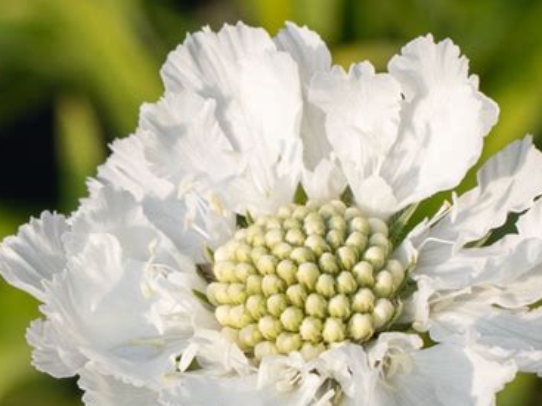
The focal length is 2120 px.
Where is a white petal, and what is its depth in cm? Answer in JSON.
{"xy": [541, 324], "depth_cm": 22.6}
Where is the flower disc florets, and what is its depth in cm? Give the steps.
Pixel: (306, 279)
Endpoints: (210, 301), (398, 260)
Size in pixels = sqrt((398 - 210)**2 + (301 - 260)**2) = 192 px
True size ~ 2.1 cm
Depth = focal length * true size / size in pixels = 2120 * 2.1 / 192 = 23.2 cm
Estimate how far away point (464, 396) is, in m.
0.223
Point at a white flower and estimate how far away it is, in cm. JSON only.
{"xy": [309, 272], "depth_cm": 23.3}
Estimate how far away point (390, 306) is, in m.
0.230
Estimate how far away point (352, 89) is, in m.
0.237
